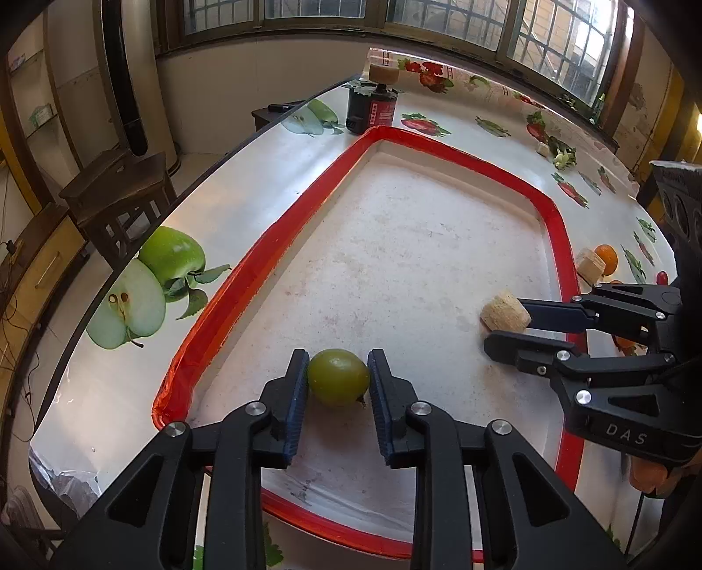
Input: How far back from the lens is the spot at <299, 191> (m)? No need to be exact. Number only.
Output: 0.21
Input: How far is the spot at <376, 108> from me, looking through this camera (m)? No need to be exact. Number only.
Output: 0.26
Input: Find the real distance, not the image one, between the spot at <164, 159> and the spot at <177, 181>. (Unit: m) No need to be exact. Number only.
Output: 0.80
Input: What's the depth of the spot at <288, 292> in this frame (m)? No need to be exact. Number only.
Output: 0.15
